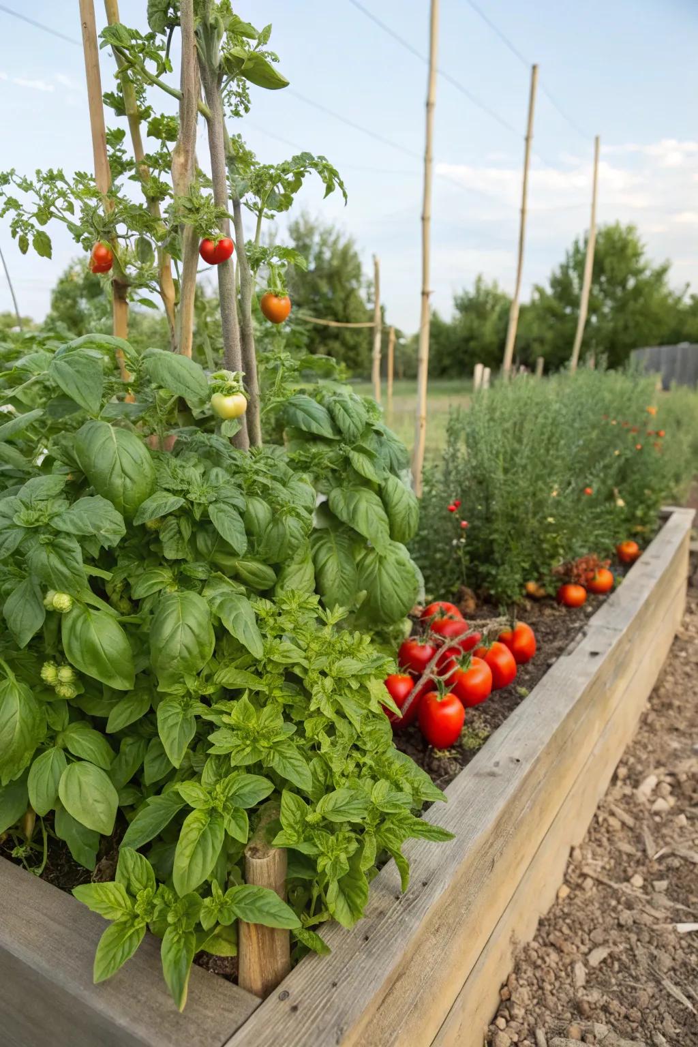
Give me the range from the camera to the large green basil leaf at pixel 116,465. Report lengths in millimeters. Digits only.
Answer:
972
